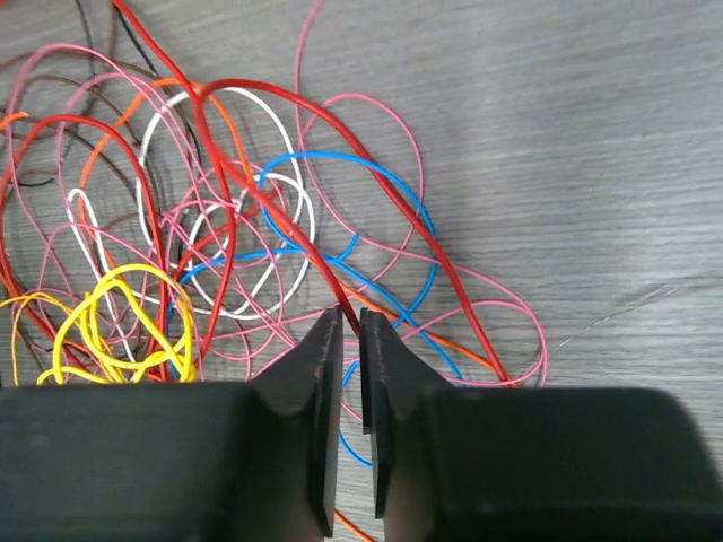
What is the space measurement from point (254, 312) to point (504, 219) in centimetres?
12.1

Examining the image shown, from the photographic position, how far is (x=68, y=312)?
0.24 meters

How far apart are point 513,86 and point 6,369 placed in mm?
335

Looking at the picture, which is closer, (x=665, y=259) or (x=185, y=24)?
(x=665, y=259)

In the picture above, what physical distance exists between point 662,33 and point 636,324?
3.85 inches

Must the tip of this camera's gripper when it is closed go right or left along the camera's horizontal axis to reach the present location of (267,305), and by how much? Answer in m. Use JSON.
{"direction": "left", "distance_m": 0.042}

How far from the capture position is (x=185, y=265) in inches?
8.36

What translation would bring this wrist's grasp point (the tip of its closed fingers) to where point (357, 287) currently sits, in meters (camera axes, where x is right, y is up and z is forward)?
(0.000, 0.011, 0.042)

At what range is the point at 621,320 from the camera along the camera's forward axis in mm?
160

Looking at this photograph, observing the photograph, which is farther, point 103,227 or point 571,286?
point 103,227

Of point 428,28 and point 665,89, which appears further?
point 428,28

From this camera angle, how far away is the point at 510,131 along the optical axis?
0.16m

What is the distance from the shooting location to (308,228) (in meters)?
0.19

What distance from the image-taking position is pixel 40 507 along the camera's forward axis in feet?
0.10

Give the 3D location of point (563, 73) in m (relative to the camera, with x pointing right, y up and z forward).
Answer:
(0.070, 0.068, 0.153)

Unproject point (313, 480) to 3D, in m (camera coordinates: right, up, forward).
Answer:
(-0.007, -0.029, 0.060)

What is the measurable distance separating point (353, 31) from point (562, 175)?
9.8cm

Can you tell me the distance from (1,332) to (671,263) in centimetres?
35.9

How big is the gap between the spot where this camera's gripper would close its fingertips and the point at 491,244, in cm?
6.3

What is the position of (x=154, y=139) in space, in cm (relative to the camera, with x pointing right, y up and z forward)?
(-10.1, 6.3, 21.2)

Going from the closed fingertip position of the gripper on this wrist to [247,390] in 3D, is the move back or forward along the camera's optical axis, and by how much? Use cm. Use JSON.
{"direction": "back", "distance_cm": 11.3}

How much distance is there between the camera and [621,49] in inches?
5.74

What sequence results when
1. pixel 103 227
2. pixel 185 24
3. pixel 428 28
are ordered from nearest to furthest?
pixel 428 28 → pixel 185 24 → pixel 103 227

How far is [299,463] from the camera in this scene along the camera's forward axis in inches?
2.09

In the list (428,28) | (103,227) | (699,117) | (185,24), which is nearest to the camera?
(699,117)

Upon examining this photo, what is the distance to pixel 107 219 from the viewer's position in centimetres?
23.1

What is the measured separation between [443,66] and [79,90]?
176mm
